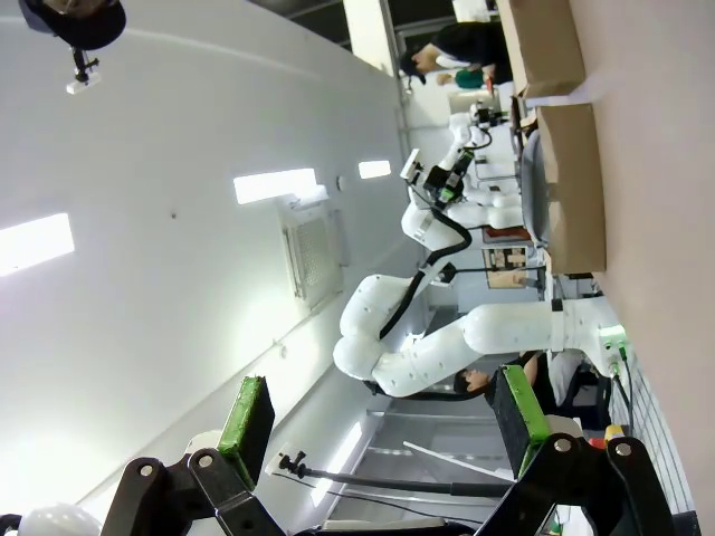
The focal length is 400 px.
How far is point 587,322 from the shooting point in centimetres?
77.4

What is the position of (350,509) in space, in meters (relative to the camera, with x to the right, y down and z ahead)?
(-0.060, 1.961, 3.023)

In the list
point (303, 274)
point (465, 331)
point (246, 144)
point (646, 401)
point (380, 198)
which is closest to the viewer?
point (646, 401)

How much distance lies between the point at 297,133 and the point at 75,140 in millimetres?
2037

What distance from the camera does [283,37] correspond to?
301.7cm

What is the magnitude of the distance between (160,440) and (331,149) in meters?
2.986

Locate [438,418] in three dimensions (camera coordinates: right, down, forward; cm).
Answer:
(87.1, 153.2, 413.5)

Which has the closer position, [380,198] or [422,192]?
[422,192]

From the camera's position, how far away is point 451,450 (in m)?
3.643

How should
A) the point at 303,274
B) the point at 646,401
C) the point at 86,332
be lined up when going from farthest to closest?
the point at 303,274 → the point at 86,332 → the point at 646,401

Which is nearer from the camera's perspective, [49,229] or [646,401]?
[646,401]

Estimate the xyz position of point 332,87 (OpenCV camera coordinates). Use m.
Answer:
(-0.259, -1.945, 3.903)

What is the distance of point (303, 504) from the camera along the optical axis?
111.76 inches

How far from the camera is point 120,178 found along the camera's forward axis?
1.706 meters

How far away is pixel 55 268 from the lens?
4.586 feet

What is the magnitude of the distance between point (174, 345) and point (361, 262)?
8.650 ft

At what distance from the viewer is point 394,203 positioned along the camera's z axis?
5.523 metres

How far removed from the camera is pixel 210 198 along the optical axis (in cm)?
231.3

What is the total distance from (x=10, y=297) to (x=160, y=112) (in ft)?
4.088

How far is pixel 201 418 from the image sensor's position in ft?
7.134

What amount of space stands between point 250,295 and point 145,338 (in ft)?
2.924

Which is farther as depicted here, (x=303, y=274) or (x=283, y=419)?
(x=303, y=274)

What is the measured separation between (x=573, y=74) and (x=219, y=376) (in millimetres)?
2380
